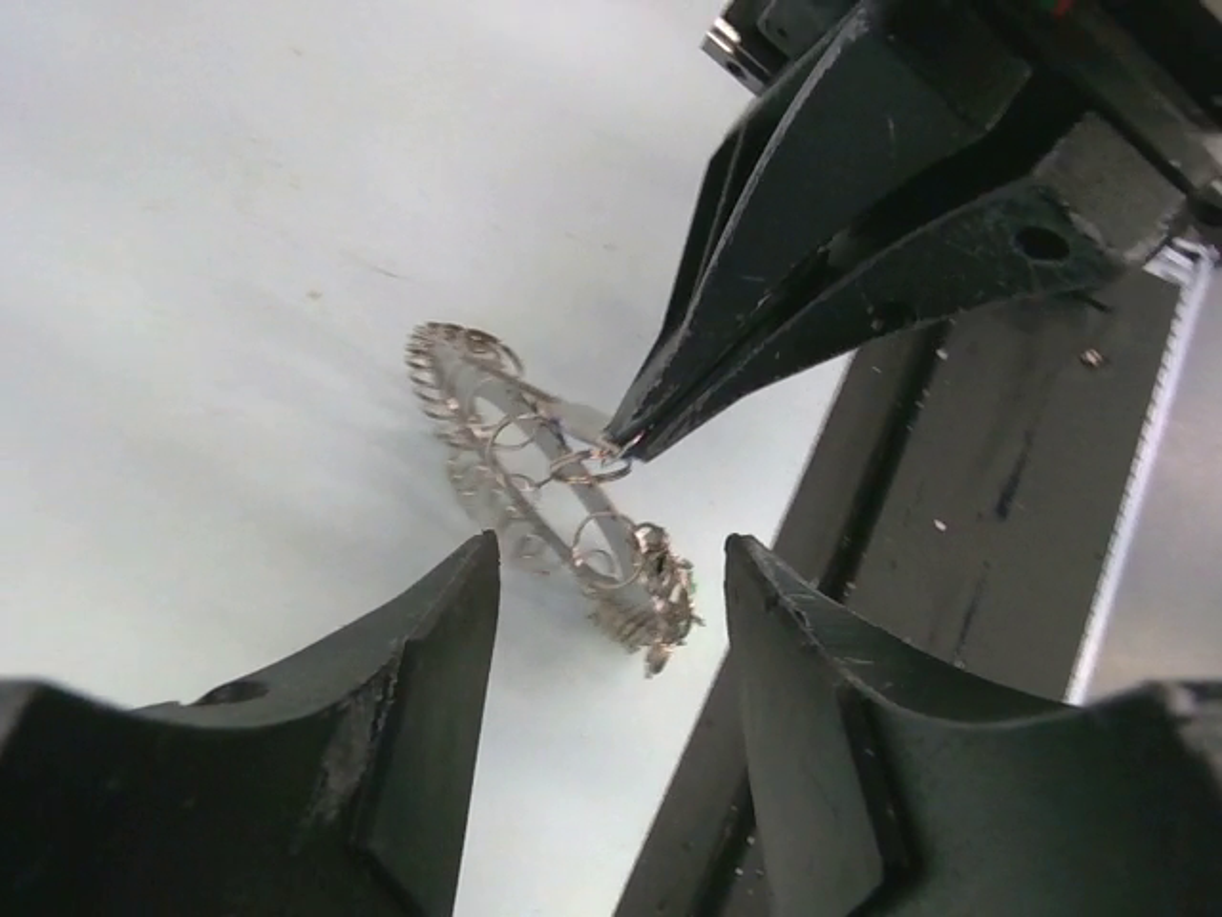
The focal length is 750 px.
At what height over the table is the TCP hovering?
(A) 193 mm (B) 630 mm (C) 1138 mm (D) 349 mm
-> A
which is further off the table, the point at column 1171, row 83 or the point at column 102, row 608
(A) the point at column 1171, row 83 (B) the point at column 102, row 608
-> A
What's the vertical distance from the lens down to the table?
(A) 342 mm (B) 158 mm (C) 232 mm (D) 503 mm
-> A
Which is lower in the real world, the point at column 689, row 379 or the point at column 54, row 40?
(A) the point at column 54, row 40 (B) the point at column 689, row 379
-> A
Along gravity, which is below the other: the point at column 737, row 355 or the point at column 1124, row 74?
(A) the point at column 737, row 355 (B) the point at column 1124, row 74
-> A
